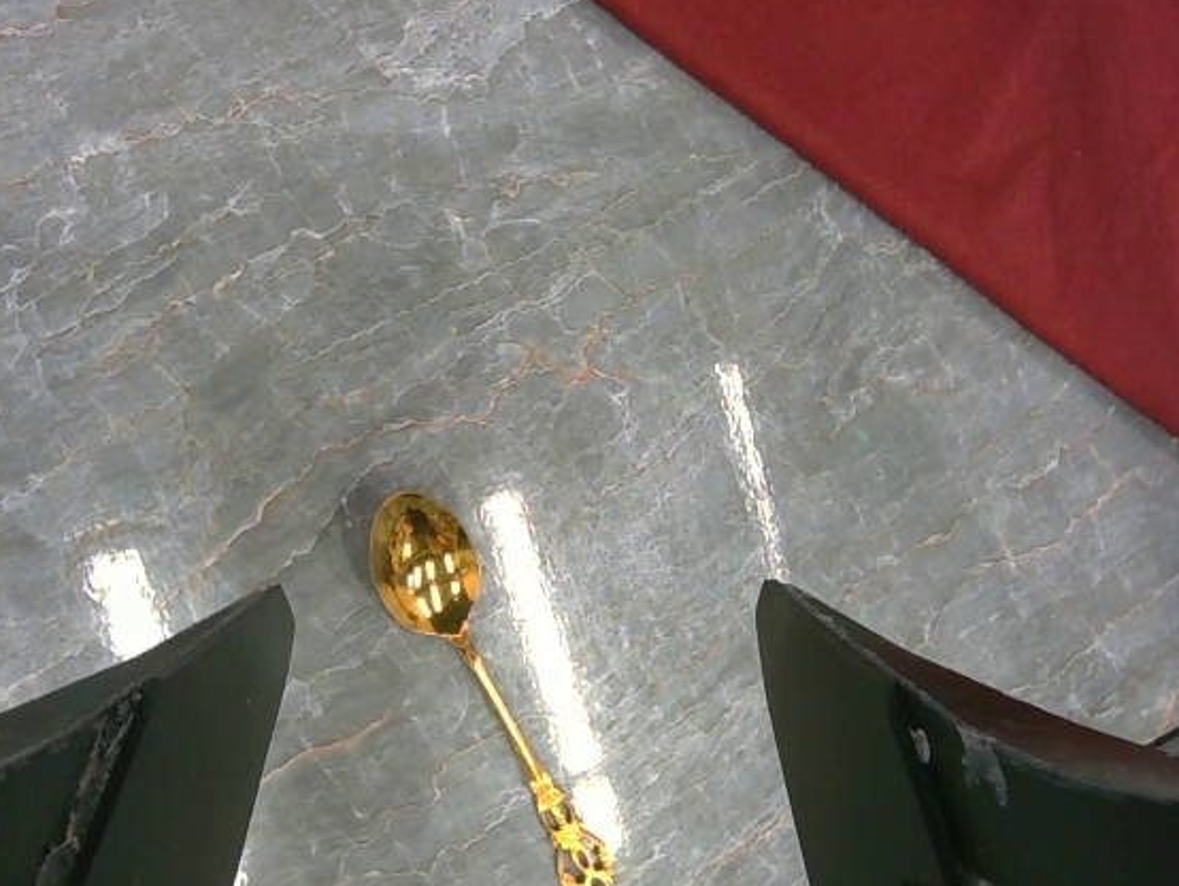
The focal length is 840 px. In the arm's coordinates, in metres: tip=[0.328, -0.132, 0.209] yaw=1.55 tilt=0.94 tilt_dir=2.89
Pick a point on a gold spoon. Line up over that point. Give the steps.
Gold spoon: at (426, 571)
Going straight down, the gripper lands at: (389, 562)
Error right in the image ≈ 0.014 m
Error up in the image ≈ -0.005 m
Image right, in the arm's axes = (cos(yaw), sin(yaw)) = (cos(1.55), sin(1.55)) = (0.021, 1.000)
Image up, in the arm's axes = (-sin(yaw), cos(yaw)) = (-1.000, 0.021)
Move = error right * image right + error up * image up = 0.014 * (0.021, 1.000) + (-0.005) * (-1.000, 0.021) = (0.005, 0.014) m
New position = tip + move = (0.328, -0.132) + (0.005, 0.014) = (0.333, -0.118) m
Distance to move = sqrt(0.005^2 + 0.014^2) = 0.015 m
Lined up before the move (within 0.02 m)? 0.015 < 0.02, so yes
